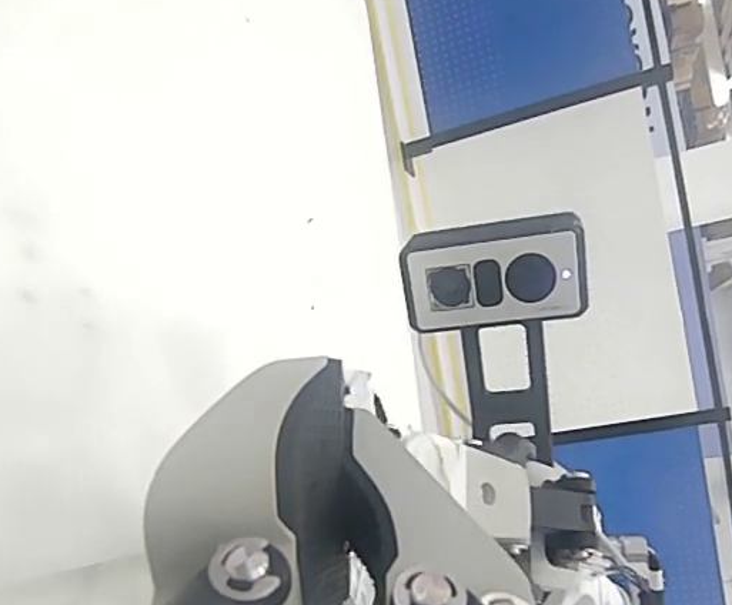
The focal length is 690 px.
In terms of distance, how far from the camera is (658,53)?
2.848 metres

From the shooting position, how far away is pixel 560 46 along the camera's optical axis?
2950 mm

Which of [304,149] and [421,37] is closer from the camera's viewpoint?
[304,149]

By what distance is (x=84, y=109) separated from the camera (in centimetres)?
29.6

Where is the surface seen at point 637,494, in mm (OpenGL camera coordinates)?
(1130, -787, -2743)

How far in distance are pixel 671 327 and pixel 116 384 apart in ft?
9.174

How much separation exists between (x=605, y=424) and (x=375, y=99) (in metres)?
2.438

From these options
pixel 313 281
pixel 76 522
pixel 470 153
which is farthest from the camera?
pixel 470 153

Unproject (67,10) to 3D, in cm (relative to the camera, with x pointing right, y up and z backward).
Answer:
(-12.3, 11.9, -29.9)

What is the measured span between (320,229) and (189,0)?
0.176m

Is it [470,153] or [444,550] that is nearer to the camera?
[444,550]

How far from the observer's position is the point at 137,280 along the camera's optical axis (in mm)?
304

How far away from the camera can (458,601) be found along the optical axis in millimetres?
84

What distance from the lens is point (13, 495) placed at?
8.63 inches

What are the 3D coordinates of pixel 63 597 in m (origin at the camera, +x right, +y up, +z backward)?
(-0.109, -0.104, -0.229)

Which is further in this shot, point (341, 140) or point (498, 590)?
point (341, 140)

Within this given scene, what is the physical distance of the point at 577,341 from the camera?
2.877m

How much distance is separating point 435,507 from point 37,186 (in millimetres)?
216

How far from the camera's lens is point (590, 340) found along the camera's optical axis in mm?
2857

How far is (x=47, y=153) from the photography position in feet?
0.885

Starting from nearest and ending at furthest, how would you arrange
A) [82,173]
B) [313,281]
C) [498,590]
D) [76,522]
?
[498,590], [76,522], [82,173], [313,281]

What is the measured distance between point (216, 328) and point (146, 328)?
5.7 centimetres

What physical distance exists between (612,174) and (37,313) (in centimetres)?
287.9
